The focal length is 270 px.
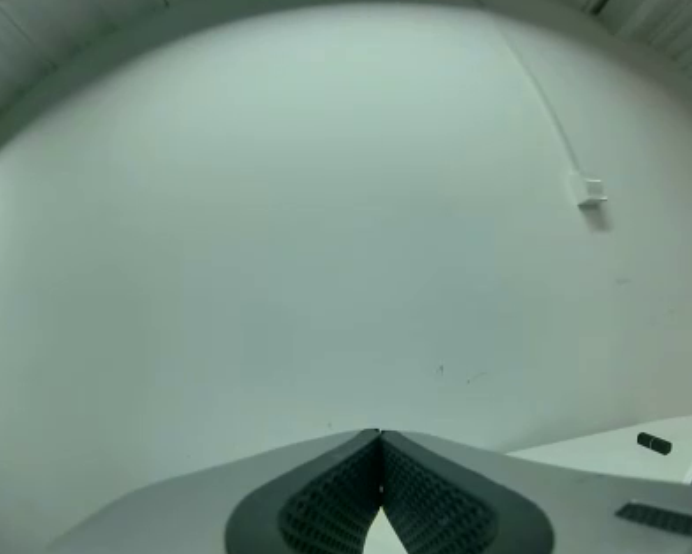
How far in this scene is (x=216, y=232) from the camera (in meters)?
0.567

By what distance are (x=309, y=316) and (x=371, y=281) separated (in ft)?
0.465

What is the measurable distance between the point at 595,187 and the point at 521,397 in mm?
586

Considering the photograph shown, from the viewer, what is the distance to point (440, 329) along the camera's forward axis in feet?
1.667

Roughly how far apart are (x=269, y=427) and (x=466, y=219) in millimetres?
609

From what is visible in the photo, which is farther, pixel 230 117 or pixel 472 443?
pixel 230 117

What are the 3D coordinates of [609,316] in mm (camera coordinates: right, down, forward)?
(672, 89, 485)

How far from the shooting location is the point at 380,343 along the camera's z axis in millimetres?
509

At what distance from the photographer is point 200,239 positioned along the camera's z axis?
0.566 metres

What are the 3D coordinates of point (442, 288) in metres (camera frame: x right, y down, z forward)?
(0.197, 0.022, 0.523)

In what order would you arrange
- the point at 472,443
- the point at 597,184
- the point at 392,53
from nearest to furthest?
the point at 472,443 → the point at 597,184 → the point at 392,53

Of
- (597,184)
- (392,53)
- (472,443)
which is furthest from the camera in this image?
(392,53)

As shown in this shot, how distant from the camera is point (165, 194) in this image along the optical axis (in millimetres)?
592

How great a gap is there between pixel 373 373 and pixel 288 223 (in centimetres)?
35.5

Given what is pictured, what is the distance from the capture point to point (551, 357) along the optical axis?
47.9 centimetres

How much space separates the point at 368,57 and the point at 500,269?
2.251 ft

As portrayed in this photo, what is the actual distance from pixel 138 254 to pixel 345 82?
2.185ft

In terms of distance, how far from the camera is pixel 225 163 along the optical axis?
0.600 meters

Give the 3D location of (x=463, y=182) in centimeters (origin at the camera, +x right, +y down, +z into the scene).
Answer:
(26.6, -22.4, 56.7)

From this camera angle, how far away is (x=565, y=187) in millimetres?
556

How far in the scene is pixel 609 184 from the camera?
1.822ft

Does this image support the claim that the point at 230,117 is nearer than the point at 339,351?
No

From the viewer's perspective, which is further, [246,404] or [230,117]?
[230,117]
